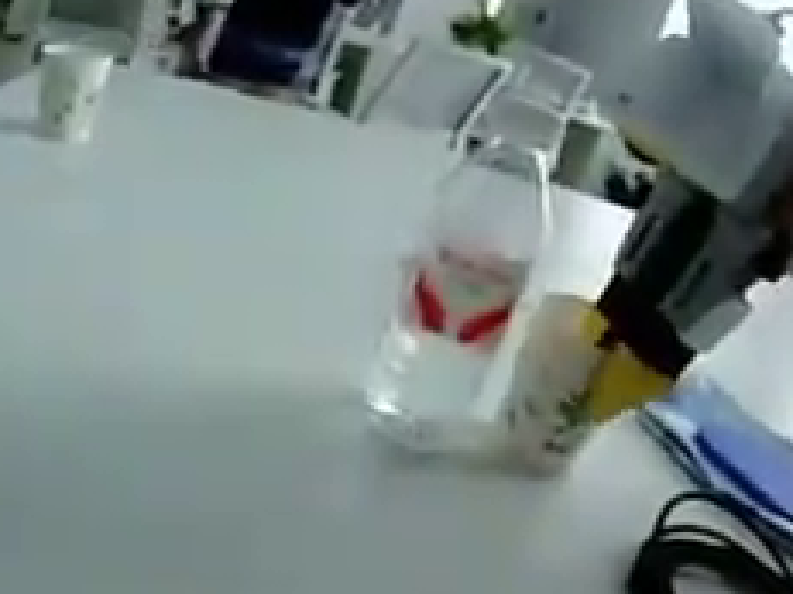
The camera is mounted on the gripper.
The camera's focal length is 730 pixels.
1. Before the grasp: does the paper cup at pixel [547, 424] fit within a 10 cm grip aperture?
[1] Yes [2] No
1
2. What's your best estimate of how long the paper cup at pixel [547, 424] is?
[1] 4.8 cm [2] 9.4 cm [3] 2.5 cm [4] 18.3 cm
2
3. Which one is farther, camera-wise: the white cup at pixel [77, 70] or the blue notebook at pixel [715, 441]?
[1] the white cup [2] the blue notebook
1
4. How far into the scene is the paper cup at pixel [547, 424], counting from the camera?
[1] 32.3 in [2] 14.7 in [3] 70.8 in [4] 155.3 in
2
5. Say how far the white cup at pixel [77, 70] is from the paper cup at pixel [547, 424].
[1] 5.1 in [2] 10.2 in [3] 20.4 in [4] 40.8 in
3
